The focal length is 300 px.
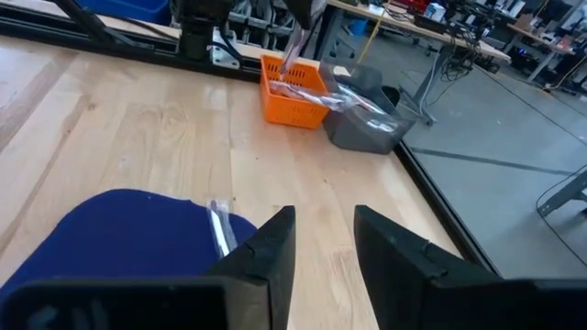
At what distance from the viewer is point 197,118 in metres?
0.441

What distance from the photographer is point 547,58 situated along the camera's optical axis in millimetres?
4949

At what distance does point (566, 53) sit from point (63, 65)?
671.7cm

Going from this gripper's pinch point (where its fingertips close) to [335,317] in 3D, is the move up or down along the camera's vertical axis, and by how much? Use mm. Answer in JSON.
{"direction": "down", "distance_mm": 124}

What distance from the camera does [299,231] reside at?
34.2 cm

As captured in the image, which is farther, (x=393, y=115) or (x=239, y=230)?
(x=393, y=115)

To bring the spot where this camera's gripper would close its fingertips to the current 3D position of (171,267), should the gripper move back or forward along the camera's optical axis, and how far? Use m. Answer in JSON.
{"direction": "forward", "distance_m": 0.156}

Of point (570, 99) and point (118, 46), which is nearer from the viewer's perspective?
point (118, 46)

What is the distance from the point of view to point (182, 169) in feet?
1.178

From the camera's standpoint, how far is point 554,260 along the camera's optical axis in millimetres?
1846

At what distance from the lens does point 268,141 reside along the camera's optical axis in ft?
1.485

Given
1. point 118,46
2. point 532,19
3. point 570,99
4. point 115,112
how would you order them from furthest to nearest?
point 570,99 → point 532,19 → point 118,46 → point 115,112

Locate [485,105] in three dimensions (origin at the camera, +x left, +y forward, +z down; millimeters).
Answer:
(-2499, 3840, -794)

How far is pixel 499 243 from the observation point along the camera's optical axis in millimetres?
1815

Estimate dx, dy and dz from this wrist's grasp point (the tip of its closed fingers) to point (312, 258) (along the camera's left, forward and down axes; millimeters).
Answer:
(-9, 210, 81)

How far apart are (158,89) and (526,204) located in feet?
8.963

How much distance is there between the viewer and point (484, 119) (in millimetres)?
3407

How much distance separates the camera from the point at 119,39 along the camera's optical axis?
1.605 ft

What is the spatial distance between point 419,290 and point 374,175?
1.387 feet

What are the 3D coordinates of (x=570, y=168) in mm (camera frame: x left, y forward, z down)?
(-2924, 3101, 17)

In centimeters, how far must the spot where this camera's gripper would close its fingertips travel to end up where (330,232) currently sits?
25.6

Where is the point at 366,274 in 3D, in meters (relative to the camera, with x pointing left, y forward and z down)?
(-0.022, 0.091, 0.033)

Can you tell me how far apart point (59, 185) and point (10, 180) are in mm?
39

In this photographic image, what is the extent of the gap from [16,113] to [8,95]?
38 mm

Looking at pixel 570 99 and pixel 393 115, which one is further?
pixel 570 99

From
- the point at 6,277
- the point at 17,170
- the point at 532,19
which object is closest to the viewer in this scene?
the point at 6,277

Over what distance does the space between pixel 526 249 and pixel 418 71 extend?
2623mm
